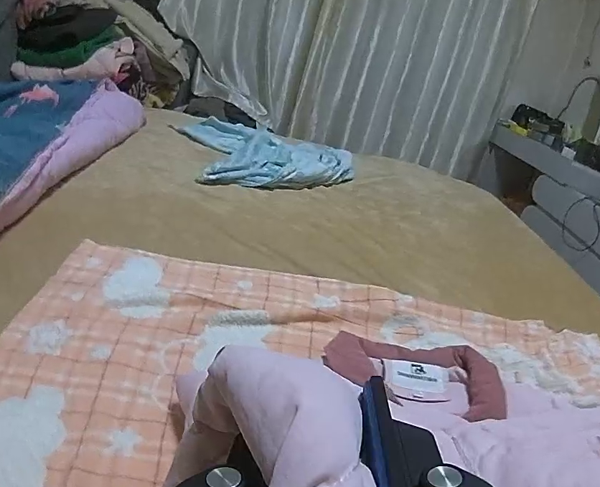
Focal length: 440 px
Seen from the camera, pixel 77,62 lies at a depth of 1592 mm.
Pixel 386,480 sits 77 mm from the camera.
As the crow flies, pixel 174,44 to pixel 77,62 is 624 mm.
The range from the camera to pixel 16,36 is 1509 mm.
The estimated depth of pixel 174,44 from the camera is 2081 mm.
From the lens, pixel 128,165 is about 1056 mm away.
Straight-line distance, pixel 128,165 to pixel 9,122: 364 mm.
The real-world distance between pixel 16,36 and pixel 386,480 is approximately 2162 mm.
